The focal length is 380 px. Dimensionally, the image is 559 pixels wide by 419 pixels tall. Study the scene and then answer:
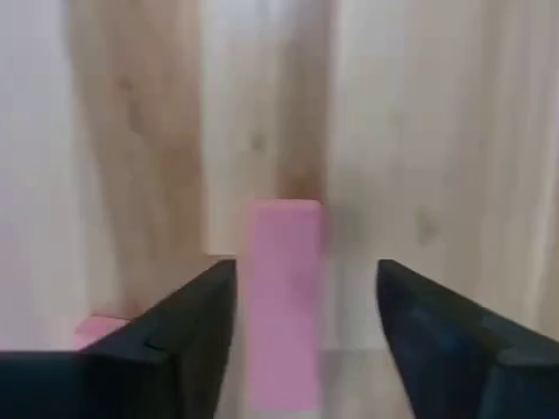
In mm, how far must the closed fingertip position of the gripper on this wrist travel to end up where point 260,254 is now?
28

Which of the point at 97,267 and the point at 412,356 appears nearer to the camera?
the point at 412,356

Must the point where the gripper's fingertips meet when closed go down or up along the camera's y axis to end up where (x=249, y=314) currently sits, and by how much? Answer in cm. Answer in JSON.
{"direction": "down", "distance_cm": 2.0}

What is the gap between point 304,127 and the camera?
13.1cm

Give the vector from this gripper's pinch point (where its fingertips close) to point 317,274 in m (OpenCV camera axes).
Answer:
(0.004, 0.003, 0.025)

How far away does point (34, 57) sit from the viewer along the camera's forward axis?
120 mm

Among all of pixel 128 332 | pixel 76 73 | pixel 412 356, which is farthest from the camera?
pixel 76 73

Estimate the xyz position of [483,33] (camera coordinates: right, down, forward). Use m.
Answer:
(0.070, -0.060, 0.129)

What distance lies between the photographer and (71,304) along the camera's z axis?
13.7cm

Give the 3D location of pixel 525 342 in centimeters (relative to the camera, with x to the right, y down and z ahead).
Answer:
(4.0, 2.2, 6.1)

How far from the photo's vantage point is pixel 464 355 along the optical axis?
2.59 inches

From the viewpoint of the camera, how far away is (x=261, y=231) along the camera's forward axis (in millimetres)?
130

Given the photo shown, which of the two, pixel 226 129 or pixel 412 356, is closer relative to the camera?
pixel 412 356

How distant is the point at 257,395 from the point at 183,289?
3.16 inches

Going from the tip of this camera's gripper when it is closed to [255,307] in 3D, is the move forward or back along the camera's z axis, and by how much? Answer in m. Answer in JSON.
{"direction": "forward", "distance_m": 0.026}

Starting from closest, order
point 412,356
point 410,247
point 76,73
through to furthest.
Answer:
point 412,356
point 76,73
point 410,247

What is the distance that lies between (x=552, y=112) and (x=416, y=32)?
5.9 cm

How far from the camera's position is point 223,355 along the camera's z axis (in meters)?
0.087

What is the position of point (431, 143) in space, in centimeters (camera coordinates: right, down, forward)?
(5.4, -2.3, 13.5)

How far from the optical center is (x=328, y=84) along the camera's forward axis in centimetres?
12.9

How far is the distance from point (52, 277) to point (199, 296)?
3.40 inches

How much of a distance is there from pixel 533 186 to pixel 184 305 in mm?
136

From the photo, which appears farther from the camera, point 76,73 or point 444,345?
point 76,73

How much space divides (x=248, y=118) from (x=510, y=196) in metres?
0.101

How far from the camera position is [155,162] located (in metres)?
0.129

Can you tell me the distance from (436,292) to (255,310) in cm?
7.0

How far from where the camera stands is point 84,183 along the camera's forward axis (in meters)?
0.129
